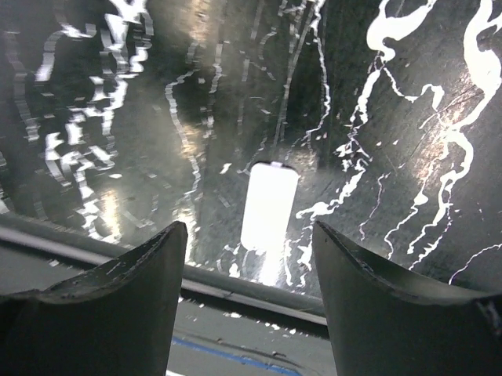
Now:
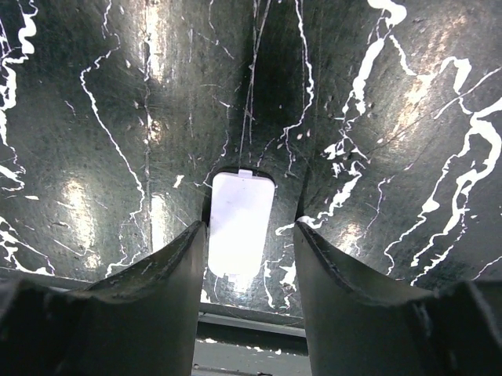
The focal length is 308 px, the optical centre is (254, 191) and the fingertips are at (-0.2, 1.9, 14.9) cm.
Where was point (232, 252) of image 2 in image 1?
[261, 229]
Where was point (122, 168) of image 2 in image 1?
[185, 156]
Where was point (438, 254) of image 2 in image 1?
[430, 244]
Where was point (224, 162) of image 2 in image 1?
[261, 155]
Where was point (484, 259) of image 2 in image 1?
[469, 250]
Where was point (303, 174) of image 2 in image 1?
[320, 167]
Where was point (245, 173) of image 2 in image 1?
[276, 164]
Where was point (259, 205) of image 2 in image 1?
[284, 191]
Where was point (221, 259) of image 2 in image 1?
[251, 235]
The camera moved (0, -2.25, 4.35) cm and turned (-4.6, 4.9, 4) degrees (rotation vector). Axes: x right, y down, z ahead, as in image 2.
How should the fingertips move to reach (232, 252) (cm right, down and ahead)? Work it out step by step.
In image 1: (261, 229)
Lens distortion: small
Corrected for the turn = (261, 229) rotated by (4.6, -4.9, -4) degrees = (236, 204)
Shift in y = 204 - 252 = -48 px
Pixels from centre = 204 - 191 = 13 px
Depth = (focal length · move down - pixels from centre · move ahead) / shift = (308 · (-2.25) - 13 · 4.35) / (-48) = (-693 - 56.55) / (-48) = -749.55 / (-48) = 15.6 cm
Right of the camera = (x - centre x) · depth / focal length = (232 - 254) · 15.6 / 308 = -1.1 cm
Down from the camera = (y - centre y) · depth / focal length = (252 - 191) · 15.6 / 308 = 3.1 cm
From the fingertips = (right, down, depth) - fingertips = (-1.1, 3.1, 15.6) - (-0.2, 1.9, 14.9) = (-0.9, 1.2, 0.7) cm
Between the fingers? maybe
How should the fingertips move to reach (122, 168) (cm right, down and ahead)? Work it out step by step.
In image 1: (185, 156)
Lens distortion: small
Corrected for the turn = (185, 156) rotated by (4.6, -4.9, -4) degrees = (152, 136)
Shift in y = 136 - 168 = -32 px
Pixels from centre = 136 - 191 = -55 px
Depth = (focal length · move down - pixels from centre · move ahead) / shift = (308 · (-2.25) - (-55) · 4.35) / (-32) = (-693 - (-239.25)) / (-32) = -453.75 / (-32) = 14.2 cm
Right of the camera = (x - centre x) · depth / focal length = (122 - 254) · 14.2 / 308 = -6.1 cm
Down from the camera = (y - centre y) · depth / focal length = (168 - 191) · 14.2 / 308 = -1.1 cm
From the fingertips = (right, down, depth) - fingertips = (-6.1, -1.1, 14.2) - (-0.2, 1.9, 14.9) = (-5.9, -3.0, -0.7) cm
Between the fingers? no
